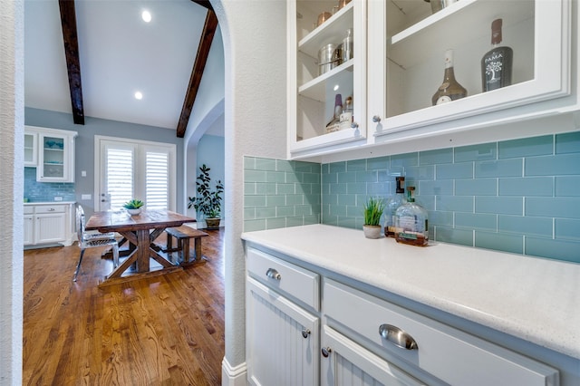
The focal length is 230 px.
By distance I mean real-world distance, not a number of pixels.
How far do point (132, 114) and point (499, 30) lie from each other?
629cm

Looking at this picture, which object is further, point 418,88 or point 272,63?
point 272,63

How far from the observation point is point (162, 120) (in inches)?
221

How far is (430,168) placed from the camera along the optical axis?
107cm

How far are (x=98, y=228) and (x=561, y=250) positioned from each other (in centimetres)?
348

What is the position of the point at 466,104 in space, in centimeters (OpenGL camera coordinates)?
(56, 28, -73)

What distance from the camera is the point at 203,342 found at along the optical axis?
1.67m

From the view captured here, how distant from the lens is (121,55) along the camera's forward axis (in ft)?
13.2

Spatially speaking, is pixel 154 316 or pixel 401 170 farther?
pixel 154 316

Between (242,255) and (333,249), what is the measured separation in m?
0.56

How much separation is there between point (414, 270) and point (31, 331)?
2701mm

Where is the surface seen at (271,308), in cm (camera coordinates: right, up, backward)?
(-8, -52, -103)

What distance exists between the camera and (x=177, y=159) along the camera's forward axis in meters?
6.03

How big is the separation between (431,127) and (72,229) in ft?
19.9

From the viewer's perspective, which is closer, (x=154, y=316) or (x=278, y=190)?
(x=278, y=190)

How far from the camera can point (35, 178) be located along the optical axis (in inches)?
169

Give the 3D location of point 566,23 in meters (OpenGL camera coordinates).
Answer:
(0.69, 0.42, -0.57)

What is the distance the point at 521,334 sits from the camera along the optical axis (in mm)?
395

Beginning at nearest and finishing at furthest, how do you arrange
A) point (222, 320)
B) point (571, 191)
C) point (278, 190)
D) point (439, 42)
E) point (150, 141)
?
point (571, 191), point (439, 42), point (278, 190), point (222, 320), point (150, 141)

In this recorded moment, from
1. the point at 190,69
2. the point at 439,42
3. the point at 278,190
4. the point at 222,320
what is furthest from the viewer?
the point at 190,69

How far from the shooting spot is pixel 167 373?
138 cm

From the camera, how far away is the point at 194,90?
4883mm

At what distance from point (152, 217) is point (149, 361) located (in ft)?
7.31
